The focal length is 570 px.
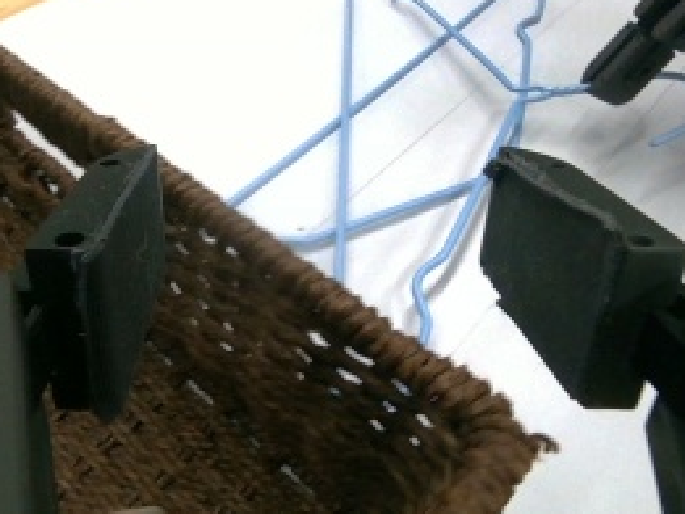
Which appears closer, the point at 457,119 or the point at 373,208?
the point at 373,208

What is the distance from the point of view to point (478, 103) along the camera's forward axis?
369mm

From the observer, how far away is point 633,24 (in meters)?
0.322

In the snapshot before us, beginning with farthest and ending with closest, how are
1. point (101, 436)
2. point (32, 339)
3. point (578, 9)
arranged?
point (578, 9)
point (101, 436)
point (32, 339)

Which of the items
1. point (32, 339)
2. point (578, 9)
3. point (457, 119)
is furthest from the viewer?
point (578, 9)

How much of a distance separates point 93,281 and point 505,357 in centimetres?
21.7

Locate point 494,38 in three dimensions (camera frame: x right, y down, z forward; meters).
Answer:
(0.108, -0.158, 0.416)

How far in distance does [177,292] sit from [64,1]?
0.336 m

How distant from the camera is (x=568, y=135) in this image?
14.03 inches

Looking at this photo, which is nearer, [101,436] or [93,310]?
[93,310]

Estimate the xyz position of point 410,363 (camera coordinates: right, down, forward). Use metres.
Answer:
(0.014, 0.022, 0.123)

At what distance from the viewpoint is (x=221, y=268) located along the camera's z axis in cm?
16.2

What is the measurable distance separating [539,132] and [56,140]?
10.88 inches

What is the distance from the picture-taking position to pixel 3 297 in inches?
2.78

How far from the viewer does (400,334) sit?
5.03 inches

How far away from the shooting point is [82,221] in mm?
80

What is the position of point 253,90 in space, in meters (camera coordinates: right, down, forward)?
(-0.058, -0.107, 0.360)

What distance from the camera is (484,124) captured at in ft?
1.170

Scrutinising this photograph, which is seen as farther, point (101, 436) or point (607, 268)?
point (101, 436)

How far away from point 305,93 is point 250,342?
0.232 metres

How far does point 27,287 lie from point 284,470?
16.7 centimetres

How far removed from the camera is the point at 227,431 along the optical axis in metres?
0.225
